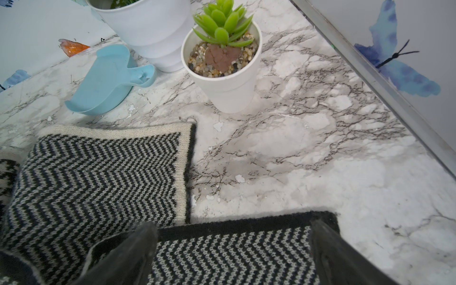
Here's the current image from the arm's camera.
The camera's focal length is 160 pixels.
Q: How far does the arm still need to advance before the fingertips are even with the white flower pot at (228, 90)?
A. 0.5 inches
B. 4.8 inches
C. 1.0 inches
D. 2.2 inches
A: B
Q: Can you see if the blue scoop at (114, 74) is left of the fingertips?
A. Yes
B. No
A: A
Q: How big a vertical shift, in the end effector's frame, aims the gripper at the white flower pot at (228, 90)?
A. up by 2.2 inches
B. down by 2.2 inches
A: A
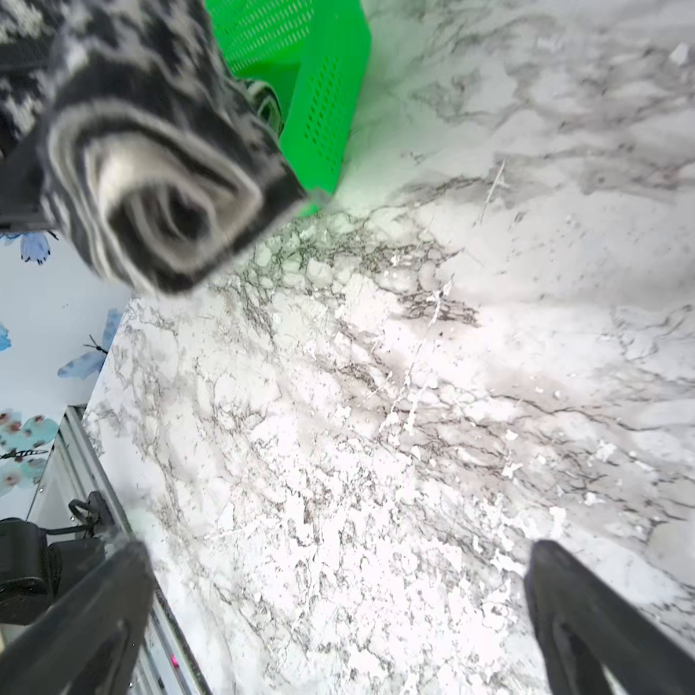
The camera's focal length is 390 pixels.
Q: How far does the arm still need to advance before the fingertips are even with the green basket at (311, 56)?
A. 12.1 inches
B. 8.4 inches
A: A
Q: Can you see if the cloth at (169, 177) is left of the fingertips?
A. No
B. Yes
A: B
Q: How big a vertical shift, in the end effector's frame, aims the gripper at the cloth at (169, 177)?
A. up by 3.0 inches
B. down by 3.0 inches
A: A
